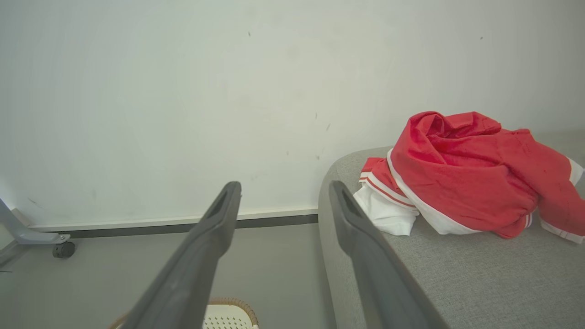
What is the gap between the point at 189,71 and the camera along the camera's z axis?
21.51 inches

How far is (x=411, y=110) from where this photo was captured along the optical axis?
586 millimetres

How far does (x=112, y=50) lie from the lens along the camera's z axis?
1.710ft

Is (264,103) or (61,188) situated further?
(61,188)

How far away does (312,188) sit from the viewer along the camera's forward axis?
0.71m

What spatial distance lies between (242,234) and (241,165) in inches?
10.39

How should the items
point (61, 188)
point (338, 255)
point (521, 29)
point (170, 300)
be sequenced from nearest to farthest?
point (170, 300), point (338, 255), point (521, 29), point (61, 188)

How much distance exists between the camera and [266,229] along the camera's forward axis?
0.80 meters

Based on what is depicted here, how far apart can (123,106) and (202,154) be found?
24.0cm

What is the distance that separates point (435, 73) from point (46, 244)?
4.623 ft

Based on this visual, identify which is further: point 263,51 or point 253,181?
point 253,181

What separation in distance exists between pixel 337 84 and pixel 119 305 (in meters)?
0.84

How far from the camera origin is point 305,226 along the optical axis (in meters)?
0.78

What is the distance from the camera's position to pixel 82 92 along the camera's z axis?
22.48 inches

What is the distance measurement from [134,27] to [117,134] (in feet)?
0.97

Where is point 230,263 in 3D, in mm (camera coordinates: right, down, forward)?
(-191, 250, 689)

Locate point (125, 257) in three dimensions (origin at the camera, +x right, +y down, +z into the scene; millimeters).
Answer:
(-570, 253, 744)

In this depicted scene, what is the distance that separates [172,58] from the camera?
531mm

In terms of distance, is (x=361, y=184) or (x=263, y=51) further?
(x=263, y=51)

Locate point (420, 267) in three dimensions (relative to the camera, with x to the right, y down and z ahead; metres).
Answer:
(0.142, 0.094, 0.241)

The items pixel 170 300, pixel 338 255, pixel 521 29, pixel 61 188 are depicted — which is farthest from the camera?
pixel 61 188

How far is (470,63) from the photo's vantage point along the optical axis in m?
0.53
